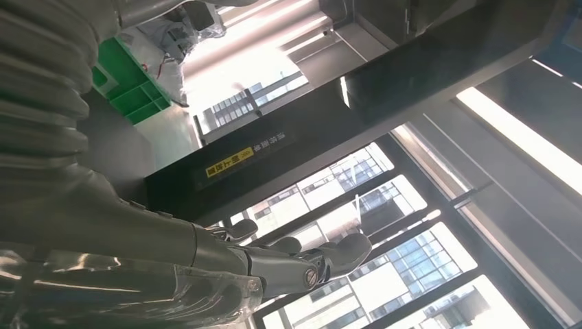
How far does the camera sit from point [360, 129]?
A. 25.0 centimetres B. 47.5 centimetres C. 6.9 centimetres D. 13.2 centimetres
B.

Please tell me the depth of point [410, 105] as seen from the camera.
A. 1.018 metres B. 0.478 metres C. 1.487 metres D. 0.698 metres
B.

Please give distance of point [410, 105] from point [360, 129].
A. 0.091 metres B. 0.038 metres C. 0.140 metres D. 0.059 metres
A.

